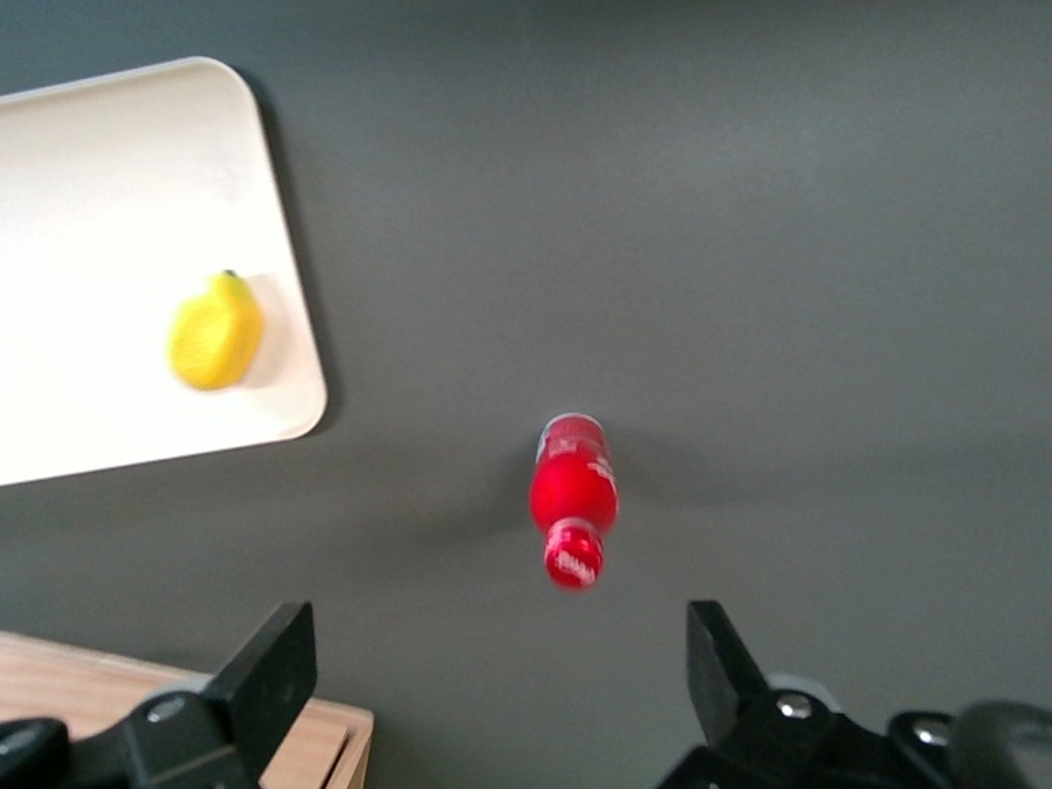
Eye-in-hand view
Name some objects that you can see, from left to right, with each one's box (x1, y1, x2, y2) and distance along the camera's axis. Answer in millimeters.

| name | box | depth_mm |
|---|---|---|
| white tray | [0, 58, 325, 485] | 440 |
| wooden box | [0, 633, 373, 789] | 486 |
| yellow pear | [168, 271, 265, 390] | 418 |
| red bottle | [529, 413, 618, 590] | 313 |

